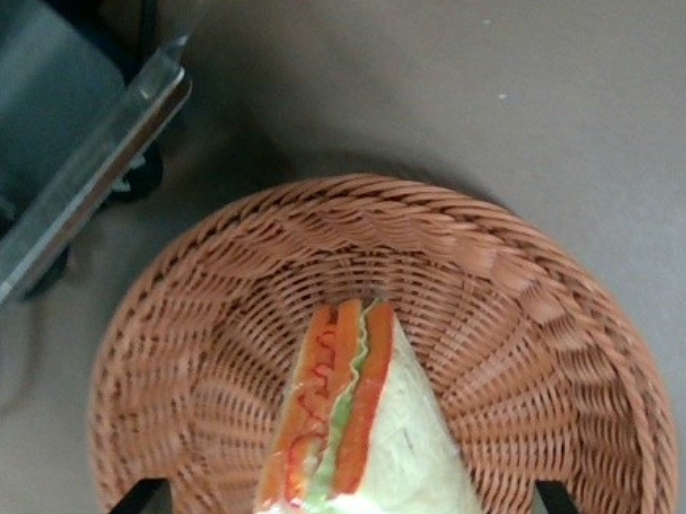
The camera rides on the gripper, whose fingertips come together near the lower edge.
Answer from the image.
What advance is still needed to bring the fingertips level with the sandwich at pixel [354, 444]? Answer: About 2.5 inches
